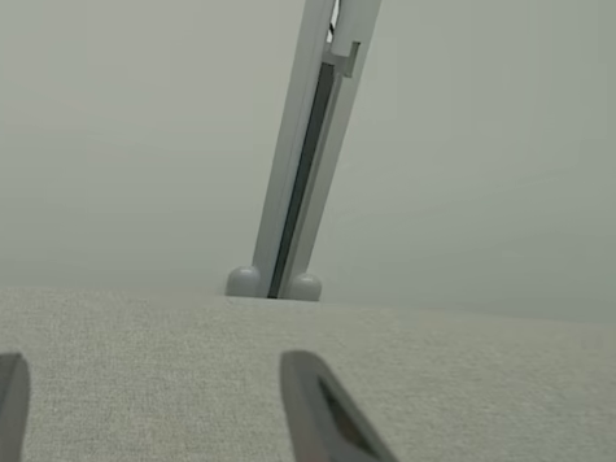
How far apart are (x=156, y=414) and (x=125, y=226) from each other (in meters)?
0.461

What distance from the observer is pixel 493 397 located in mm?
378

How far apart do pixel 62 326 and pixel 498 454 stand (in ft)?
0.807

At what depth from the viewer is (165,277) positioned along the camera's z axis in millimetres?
760

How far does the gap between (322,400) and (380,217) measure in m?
0.705

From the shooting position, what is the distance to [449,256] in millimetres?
835

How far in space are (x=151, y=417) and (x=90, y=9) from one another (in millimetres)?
477

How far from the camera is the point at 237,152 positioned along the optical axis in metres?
0.725

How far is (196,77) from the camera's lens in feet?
2.235

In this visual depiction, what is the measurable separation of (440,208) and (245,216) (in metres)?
0.229

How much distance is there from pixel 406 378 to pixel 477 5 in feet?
1.557

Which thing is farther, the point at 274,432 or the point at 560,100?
the point at 560,100

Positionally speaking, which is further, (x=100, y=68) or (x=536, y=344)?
(x=100, y=68)

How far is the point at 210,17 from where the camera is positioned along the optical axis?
2.175 feet

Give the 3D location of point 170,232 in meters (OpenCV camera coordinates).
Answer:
(-0.159, 0.001, 0.740)

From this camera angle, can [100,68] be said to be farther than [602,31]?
No

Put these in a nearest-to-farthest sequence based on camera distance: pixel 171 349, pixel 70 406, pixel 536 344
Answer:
pixel 70 406, pixel 171 349, pixel 536 344

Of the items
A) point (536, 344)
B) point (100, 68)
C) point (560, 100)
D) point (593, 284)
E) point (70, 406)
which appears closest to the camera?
point (70, 406)

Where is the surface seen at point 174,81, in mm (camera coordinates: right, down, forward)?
(-139, -156, 676)

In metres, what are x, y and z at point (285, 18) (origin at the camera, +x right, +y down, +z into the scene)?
(-0.025, -0.212, 0.685)

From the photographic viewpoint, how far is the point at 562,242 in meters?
0.860

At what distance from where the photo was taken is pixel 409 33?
2.345ft

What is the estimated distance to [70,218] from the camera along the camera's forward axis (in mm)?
701
